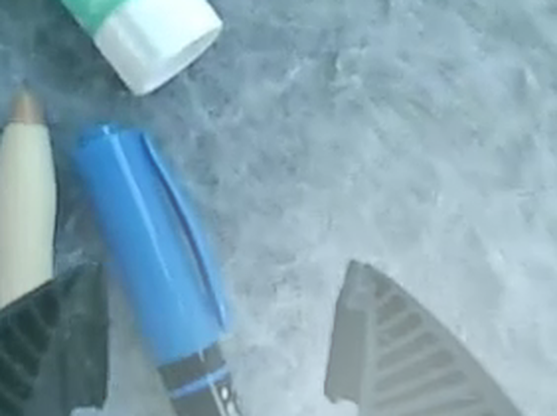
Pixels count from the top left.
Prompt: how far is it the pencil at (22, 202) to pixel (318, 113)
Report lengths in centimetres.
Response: approximately 5.8 centimeters

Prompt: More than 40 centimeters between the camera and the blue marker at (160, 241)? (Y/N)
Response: N

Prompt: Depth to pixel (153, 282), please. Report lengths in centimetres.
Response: approximately 15.3 centimeters

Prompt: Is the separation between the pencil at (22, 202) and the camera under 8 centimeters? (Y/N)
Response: N

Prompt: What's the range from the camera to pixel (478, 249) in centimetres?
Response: approximately 17.5 centimeters

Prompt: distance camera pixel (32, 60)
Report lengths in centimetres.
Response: approximately 16.0 centimeters

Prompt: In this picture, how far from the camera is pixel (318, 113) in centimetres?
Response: approximately 17.1 centimeters

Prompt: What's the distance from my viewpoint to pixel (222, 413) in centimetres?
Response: approximately 15.3 centimeters

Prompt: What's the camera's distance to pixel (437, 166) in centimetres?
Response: approximately 17.5 centimeters

